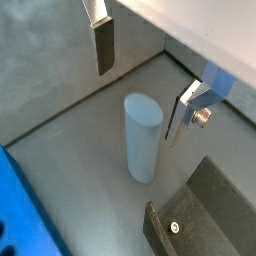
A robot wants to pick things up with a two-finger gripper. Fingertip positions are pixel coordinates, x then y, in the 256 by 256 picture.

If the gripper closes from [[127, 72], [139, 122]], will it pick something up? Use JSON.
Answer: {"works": false, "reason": "finger_hits_object"}

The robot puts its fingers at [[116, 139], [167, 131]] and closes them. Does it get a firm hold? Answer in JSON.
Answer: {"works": true}

